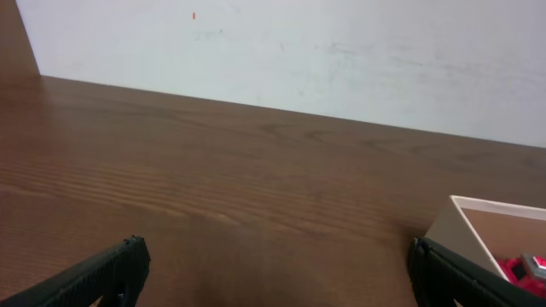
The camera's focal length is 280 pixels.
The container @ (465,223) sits 7.7 inches from the gripper's fingertips.
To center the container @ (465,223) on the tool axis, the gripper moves 5.9 inches right and 2.9 inches down.
